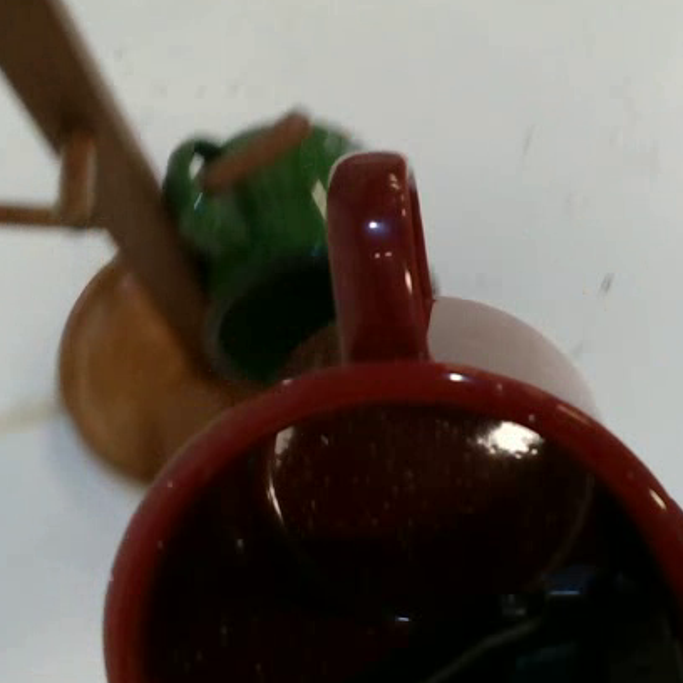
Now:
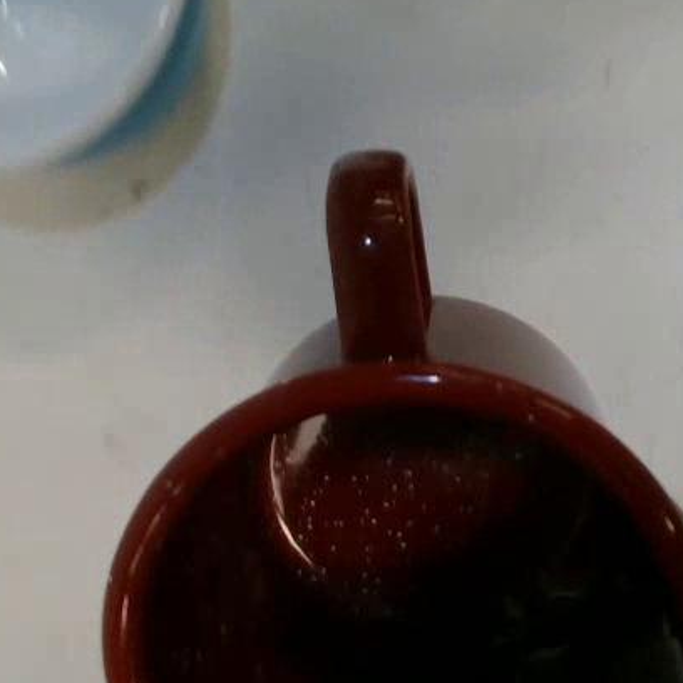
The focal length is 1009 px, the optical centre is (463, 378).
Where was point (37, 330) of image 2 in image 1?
out of view
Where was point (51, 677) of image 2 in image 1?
out of view
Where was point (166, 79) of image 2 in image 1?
out of view
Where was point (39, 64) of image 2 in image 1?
out of view
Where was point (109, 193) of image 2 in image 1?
out of view
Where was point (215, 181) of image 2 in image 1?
out of view
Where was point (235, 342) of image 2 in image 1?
out of view
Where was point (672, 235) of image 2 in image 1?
out of view
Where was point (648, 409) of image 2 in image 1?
out of view
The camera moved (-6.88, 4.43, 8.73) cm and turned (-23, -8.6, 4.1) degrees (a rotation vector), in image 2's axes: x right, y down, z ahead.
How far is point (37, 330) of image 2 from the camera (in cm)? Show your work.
Match in image 1: out of view, so can't triangulate
Estimated depth ≈ 39.8 cm
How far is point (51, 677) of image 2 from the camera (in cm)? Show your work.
Match in image 1: out of view, so can't triangulate
Estimated depth ≈ 39.9 cm
